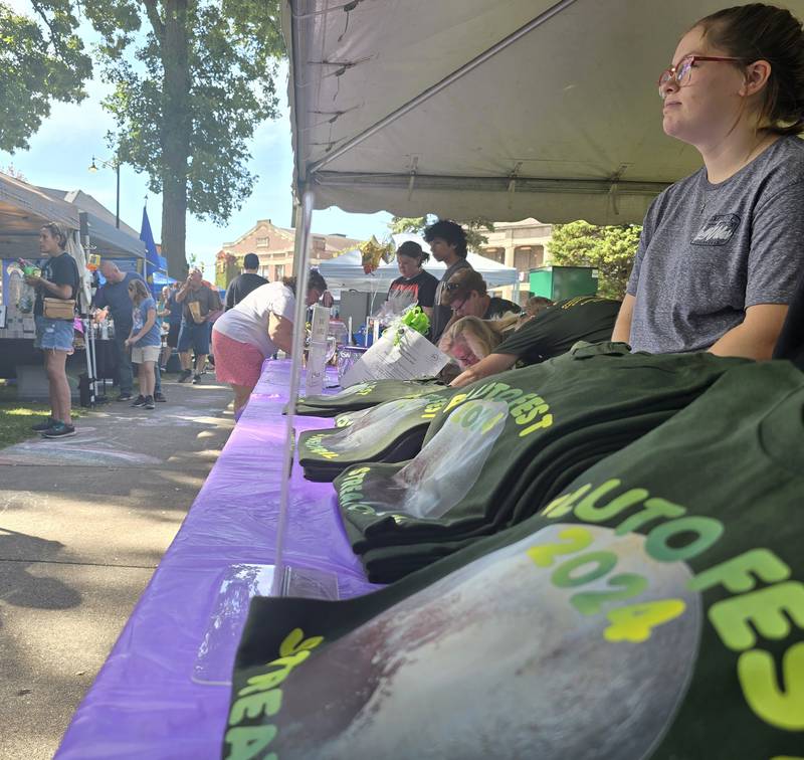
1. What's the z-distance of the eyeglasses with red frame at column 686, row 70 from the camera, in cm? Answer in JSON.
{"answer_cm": 153.5}
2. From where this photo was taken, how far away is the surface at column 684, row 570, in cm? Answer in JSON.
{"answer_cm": 113.6}
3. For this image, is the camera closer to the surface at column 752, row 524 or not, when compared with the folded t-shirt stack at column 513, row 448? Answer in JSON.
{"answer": true}
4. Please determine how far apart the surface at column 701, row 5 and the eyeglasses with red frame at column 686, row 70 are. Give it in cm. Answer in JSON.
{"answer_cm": 86.3}
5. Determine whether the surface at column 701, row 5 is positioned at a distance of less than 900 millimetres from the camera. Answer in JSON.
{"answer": false}
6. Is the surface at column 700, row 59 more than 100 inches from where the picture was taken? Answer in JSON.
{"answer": false}
